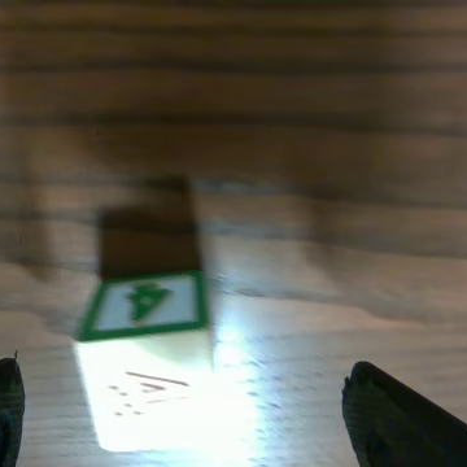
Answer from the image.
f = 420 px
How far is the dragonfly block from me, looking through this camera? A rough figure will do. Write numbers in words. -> nine centimetres
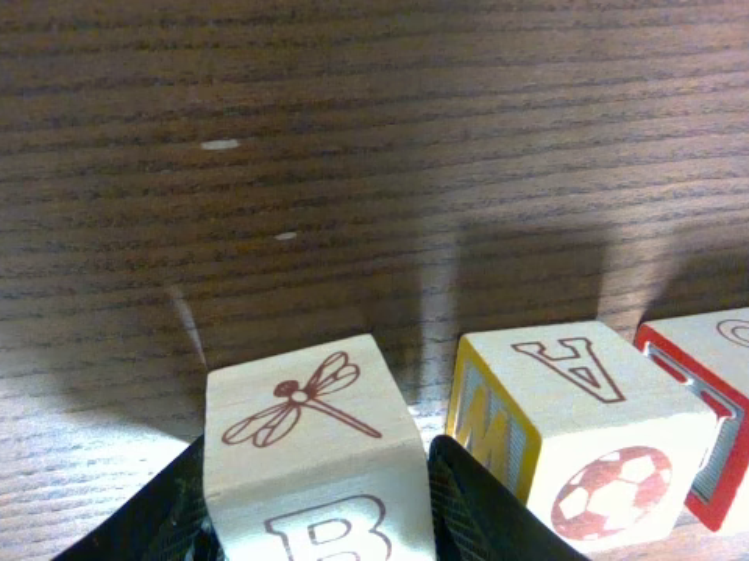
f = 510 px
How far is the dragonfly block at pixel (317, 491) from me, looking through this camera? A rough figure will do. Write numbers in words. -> seven centimetres
